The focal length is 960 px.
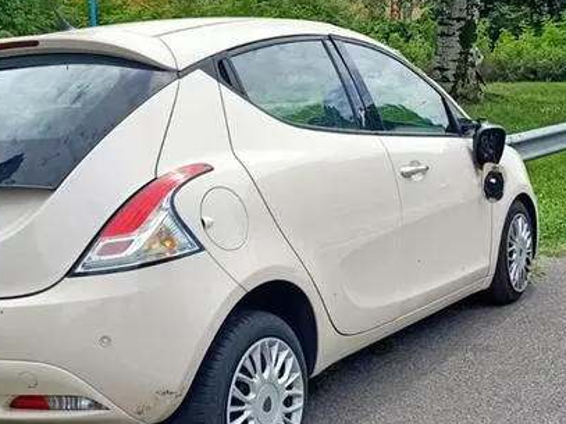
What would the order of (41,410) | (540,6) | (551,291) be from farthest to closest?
1. (540,6)
2. (551,291)
3. (41,410)

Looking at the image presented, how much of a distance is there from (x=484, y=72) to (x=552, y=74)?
2.38m

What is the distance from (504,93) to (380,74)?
19.7m

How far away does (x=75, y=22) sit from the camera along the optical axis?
2387 centimetres

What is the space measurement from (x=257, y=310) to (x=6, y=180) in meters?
1.04

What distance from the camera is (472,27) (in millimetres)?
18771

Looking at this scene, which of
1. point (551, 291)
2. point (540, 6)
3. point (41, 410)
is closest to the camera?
point (41, 410)

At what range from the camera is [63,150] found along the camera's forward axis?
10.8 feet

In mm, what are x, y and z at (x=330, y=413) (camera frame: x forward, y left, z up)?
(4332, -216, -920)

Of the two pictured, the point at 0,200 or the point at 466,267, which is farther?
the point at 466,267

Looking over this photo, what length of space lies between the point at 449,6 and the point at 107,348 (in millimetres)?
16536

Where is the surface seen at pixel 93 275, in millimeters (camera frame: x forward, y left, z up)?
(3119, 605, -207)

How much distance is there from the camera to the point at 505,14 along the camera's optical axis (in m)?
45.9

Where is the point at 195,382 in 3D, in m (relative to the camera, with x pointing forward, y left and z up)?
(3.34, 0.30, -0.60)

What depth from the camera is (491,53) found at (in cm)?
3584

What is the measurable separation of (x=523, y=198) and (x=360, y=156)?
2046mm

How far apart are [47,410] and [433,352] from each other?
2.50m

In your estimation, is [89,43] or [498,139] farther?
[498,139]

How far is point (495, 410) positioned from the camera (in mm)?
4248

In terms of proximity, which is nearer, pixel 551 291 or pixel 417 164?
pixel 417 164

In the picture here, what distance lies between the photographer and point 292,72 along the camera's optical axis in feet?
13.8

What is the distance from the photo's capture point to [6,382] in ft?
10.3

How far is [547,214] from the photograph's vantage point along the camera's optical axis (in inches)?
340
